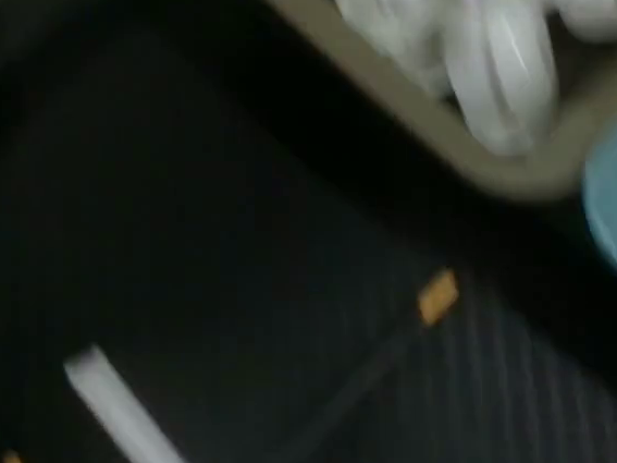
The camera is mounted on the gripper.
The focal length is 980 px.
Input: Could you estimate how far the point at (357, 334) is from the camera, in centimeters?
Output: The camera is 39.6 cm from the point at (357, 334).
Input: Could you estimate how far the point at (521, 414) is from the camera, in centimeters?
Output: The camera is 38.6 cm from the point at (521, 414).
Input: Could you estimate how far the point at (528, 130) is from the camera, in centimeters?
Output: The camera is 37.1 cm from the point at (528, 130).
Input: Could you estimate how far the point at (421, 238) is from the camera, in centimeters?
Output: The camera is 40.4 cm from the point at (421, 238).
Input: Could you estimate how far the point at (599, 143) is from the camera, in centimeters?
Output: The camera is 32.1 cm from the point at (599, 143).
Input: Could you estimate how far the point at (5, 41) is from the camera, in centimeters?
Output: The camera is 42.9 cm from the point at (5, 41).
